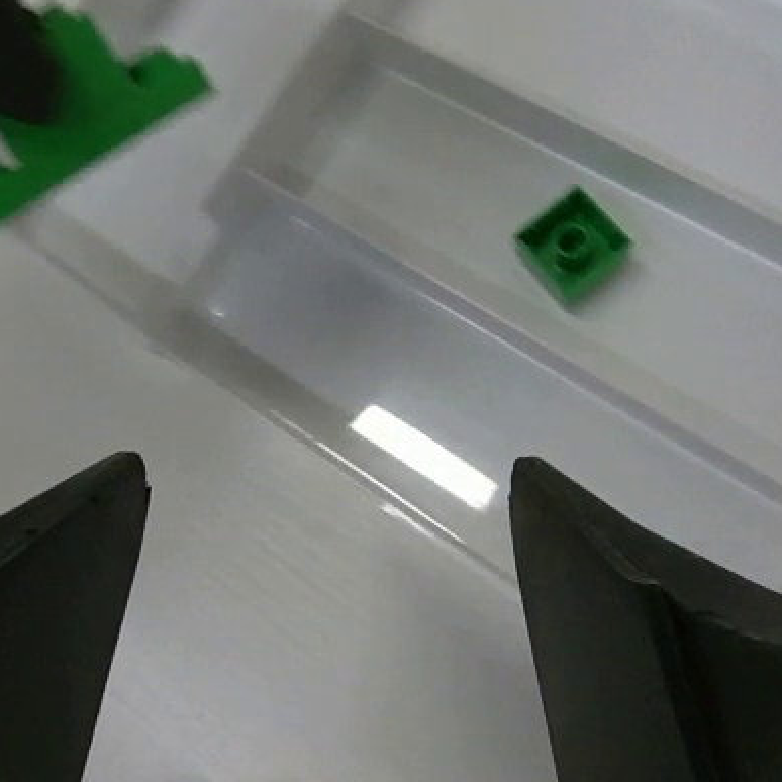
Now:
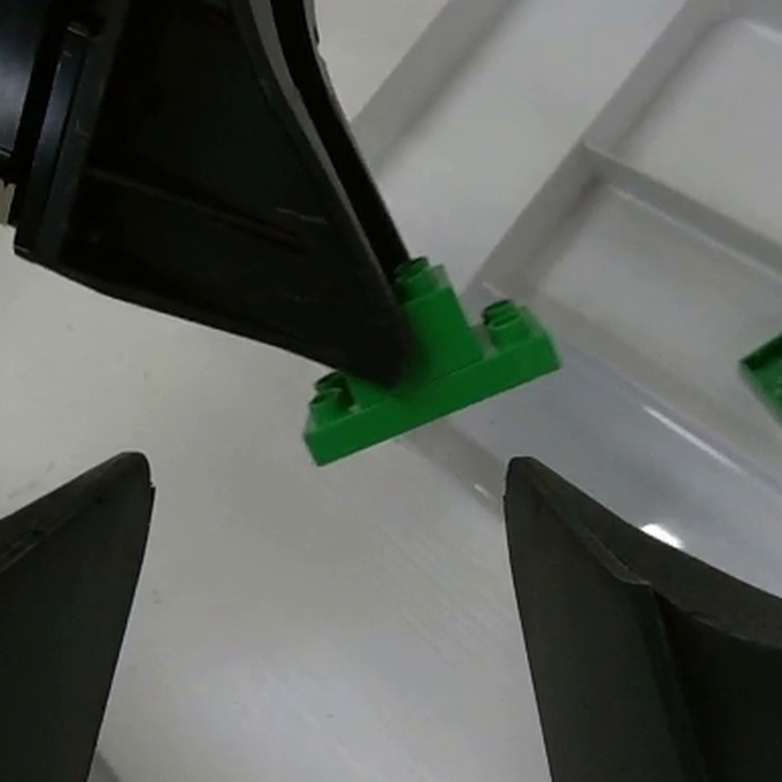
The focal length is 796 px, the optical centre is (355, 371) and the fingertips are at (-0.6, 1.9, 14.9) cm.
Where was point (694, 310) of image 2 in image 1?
[467, 189]
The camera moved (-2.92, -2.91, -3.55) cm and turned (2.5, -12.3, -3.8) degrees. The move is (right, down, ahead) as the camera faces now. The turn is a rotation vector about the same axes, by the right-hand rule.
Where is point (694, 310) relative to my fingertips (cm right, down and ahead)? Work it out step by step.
Match in image 1: (467, 189)
Lens distortion: small
With the camera's turn undone = (467, 189) rotated by (-2.5, 12.3, 3.8) degrees = (659, 230)
Disparity in y = 230 - 310 = -80 px
Pixels from centre = 230 - 371 = -141 px
Depth = (focal length * move down - pixels from centre * move ahead) / disparity = (796 * (-2.91) - (-141) * (-3.55)) / (-80) = (-2316.36 - 500.55) / (-80) = -2816.91 / (-80) = 35.2 cm
Right of the camera = (x - centre x) * depth / focal length = (694 - 355) * 35.2 / 796 = 15.0 cm
Down from the camera = (y - centre y) * depth / focal length = (310 - 371) * 35.2 / 796 = -2.7 cm
Offset = (right, down, depth) - fingertips = (15.0, -2.7, 35.2) - (-0.6, 1.9, 14.9) = (15.6, -4.6, 20.3) cm
Between the fingers? no
